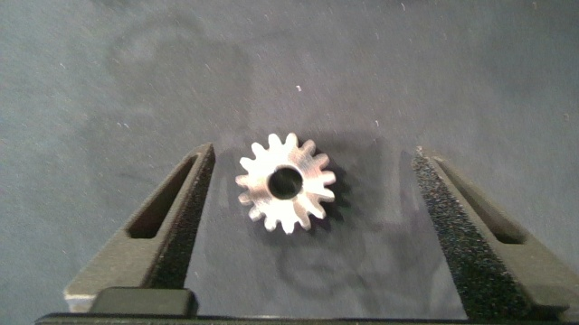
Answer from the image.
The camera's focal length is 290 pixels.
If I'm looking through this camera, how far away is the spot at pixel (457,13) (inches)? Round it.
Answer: 6 inches
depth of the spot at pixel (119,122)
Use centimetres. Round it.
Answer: 15 centimetres
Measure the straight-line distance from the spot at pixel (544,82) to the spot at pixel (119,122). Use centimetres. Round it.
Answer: 22 centimetres
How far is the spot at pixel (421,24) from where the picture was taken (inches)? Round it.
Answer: 6 inches
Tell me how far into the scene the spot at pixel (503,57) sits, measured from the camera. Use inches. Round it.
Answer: 6 inches
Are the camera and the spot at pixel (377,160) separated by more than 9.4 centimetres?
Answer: yes
